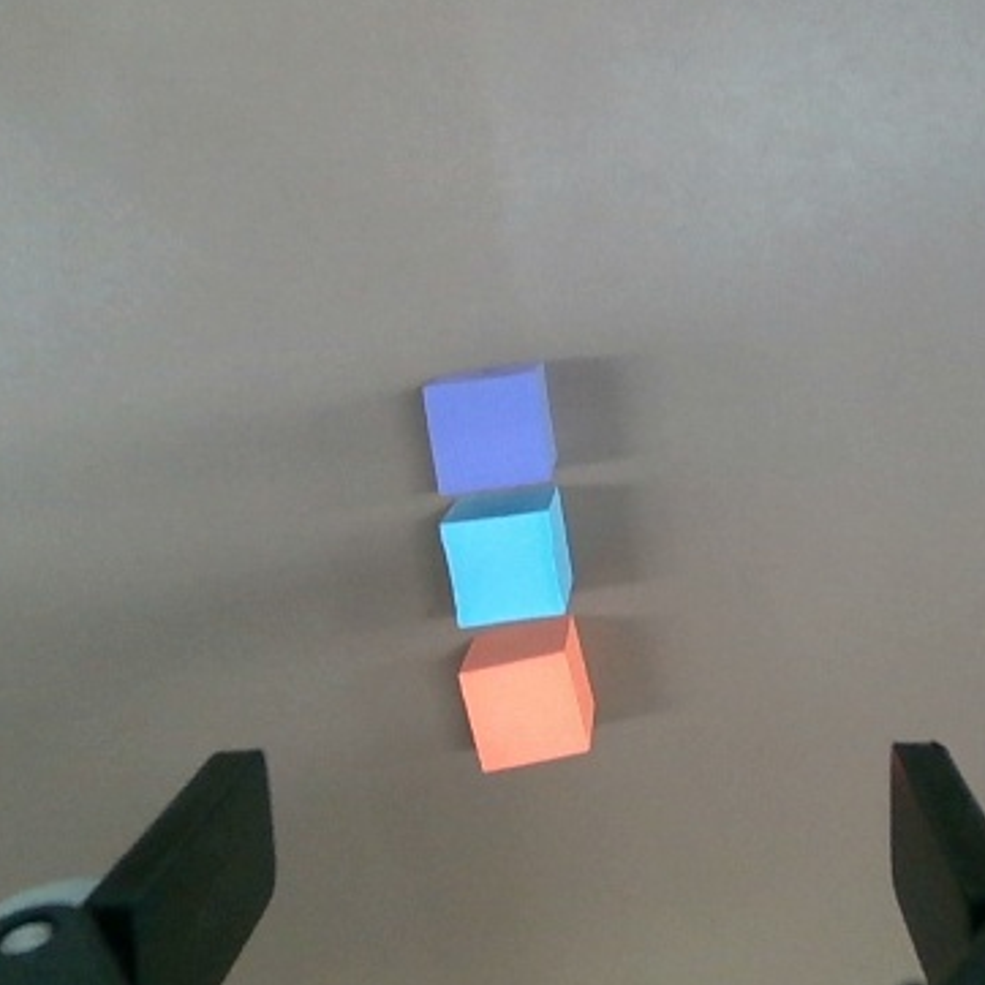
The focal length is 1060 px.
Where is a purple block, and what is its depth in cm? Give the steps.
Position in the image: (491, 431)
Endpoints: (431, 437), (550, 421)
Apparent size = √((550 − 431)² + (437 − 421)²) = 120 px
True size ≈ 6.4 cm
Depth = focal length × true size ÷ apparent size = 1060 × 6.4 ÷ 120 = 56.5 cm
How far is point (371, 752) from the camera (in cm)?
65.5
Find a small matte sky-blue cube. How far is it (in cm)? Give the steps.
Position in the image: (510, 559)
Endpoints: (448, 565), (566, 547)
Apparent size = √((566 − 448)² + (565 − 547)²) = 119 px
True size ≈ 6.5 cm
Depth = focal length × true size ÷ apparent size = 1060 × 6.5 ÷ 119 = 57.9 cm
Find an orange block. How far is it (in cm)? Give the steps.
Position in the image: (521, 676)
Endpoints: (466, 708), (587, 678)
Apparent size = √((587 − 466)² + (708 − 678)²) = 125 px
True size ≈ 7.0 cm
Depth = focal length × true size ÷ apparent size = 1060 × 7.0 ÷ 125 = 59.4 cm
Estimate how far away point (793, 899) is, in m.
0.675
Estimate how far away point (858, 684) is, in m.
0.652
